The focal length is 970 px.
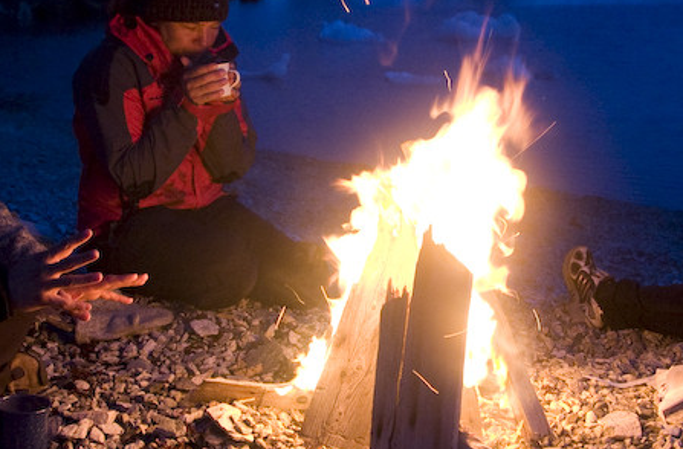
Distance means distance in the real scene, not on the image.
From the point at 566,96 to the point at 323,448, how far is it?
1279 cm

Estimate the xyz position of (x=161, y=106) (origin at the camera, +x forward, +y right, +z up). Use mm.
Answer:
(4714, -871, 574)

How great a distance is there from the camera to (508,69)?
724 inches

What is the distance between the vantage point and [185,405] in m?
3.87

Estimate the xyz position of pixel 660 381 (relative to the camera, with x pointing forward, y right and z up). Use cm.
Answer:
(416, 137, -67)

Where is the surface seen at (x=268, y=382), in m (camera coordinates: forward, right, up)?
(4.23, -0.32, -0.68)

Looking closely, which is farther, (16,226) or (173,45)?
(173,45)

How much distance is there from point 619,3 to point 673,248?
28764mm

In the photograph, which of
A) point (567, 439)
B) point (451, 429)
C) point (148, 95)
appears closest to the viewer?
point (451, 429)

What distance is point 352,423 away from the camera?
3.63 meters

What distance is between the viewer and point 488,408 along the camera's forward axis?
401 cm

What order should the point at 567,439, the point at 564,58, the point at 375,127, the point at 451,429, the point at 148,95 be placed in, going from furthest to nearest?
the point at 564,58 → the point at 375,127 → the point at 148,95 → the point at 567,439 → the point at 451,429

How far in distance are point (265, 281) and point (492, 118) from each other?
1.52 meters

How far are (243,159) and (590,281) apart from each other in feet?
6.32

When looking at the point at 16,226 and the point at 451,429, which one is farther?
the point at 16,226

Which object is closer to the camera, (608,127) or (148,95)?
(148,95)

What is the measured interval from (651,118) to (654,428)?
10.8 meters

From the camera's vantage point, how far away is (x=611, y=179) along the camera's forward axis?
33.7ft

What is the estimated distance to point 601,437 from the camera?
378cm

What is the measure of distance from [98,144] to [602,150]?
8.39m

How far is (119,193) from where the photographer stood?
4.78 metres

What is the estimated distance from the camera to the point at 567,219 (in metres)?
7.72

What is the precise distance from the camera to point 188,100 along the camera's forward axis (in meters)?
4.62
